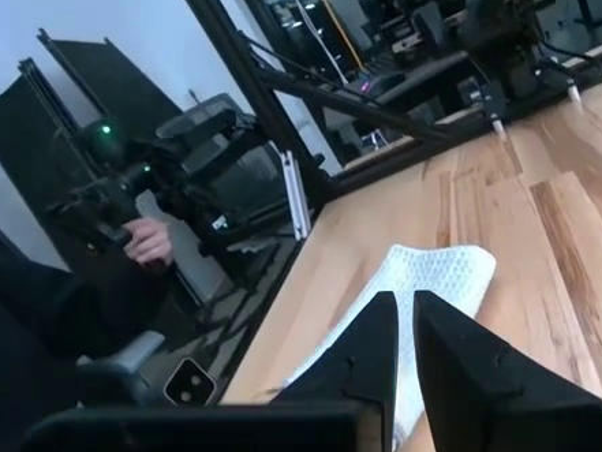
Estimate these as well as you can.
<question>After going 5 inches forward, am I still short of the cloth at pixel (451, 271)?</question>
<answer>Yes</answer>
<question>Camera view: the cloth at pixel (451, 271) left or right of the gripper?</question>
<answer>right</answer>
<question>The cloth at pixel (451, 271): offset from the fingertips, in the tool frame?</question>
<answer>Right by 2.4 inches, down by 4.0 inches, forward by 9.1 inches</answer>
